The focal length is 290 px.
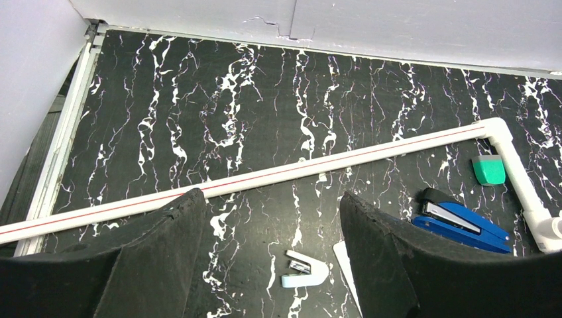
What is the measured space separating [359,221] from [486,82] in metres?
0.629

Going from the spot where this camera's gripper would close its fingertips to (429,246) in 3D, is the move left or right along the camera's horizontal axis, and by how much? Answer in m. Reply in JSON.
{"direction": "right", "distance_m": 0.043}

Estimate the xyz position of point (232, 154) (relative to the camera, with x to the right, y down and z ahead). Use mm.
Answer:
(-72, -12, 485)

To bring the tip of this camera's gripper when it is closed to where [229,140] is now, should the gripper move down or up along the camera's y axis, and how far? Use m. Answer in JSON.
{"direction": "up", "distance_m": 0.055}

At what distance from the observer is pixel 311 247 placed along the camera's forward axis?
45.0 centimetres

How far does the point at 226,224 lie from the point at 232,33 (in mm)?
361

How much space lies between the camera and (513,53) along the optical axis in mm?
559

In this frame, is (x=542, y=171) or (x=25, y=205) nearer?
(x=25, y=205)

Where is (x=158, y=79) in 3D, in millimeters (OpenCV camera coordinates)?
(-212, -149, 516)

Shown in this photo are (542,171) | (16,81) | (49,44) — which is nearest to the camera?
(16,81)

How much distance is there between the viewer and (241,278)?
42.8 centimetres

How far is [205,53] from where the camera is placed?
0.541m

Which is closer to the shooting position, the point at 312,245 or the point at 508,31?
the point at 312,245

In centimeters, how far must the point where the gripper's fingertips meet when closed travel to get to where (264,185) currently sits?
32.5

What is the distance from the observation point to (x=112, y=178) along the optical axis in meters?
0.457

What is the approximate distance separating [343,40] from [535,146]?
1.366ft

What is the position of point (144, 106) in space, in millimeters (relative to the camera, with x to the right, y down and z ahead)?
(-229, -97, 499)

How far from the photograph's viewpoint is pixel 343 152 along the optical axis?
1.584 ft

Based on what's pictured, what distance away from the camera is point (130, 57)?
526 mm

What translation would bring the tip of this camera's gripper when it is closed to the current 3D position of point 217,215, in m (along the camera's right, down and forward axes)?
(-0.091, 0.067, 0.303)

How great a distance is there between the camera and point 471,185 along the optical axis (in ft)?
1.646

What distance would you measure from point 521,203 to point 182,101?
616mm

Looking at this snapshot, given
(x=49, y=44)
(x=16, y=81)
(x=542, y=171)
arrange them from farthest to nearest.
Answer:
(x=542, y=171) → (x=49, y=44) → (x=16, y=81)

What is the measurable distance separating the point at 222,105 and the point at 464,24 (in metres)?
0.453

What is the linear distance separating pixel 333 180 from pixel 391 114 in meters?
0.173

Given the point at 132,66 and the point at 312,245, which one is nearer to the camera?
the point at 312,245

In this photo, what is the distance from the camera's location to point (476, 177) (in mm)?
507
